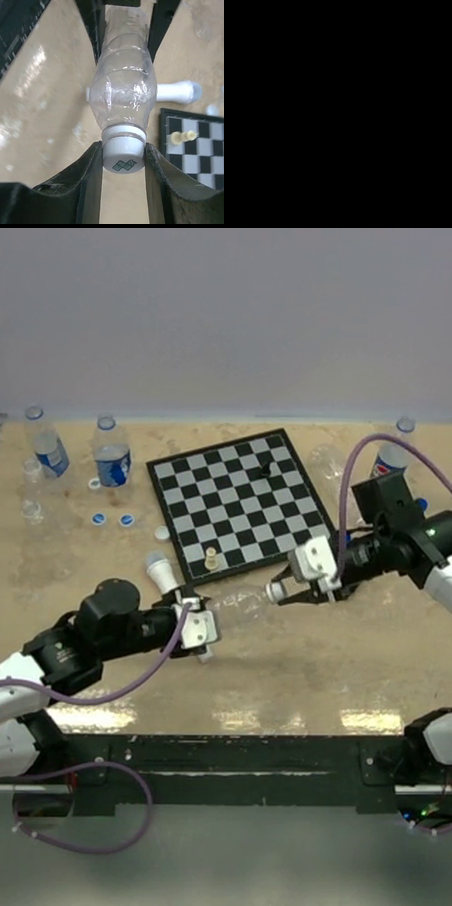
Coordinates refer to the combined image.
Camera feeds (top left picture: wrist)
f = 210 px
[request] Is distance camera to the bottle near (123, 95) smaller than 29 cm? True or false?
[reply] true
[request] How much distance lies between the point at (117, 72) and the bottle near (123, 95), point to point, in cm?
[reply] approximately 2.1 cm
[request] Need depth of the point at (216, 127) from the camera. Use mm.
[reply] approximately 439 mm
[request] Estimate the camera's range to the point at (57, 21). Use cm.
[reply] approximately 40.1 cm
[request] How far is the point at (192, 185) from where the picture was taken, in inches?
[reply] approximately 2.9 in
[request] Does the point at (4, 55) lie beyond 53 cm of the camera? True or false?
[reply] false
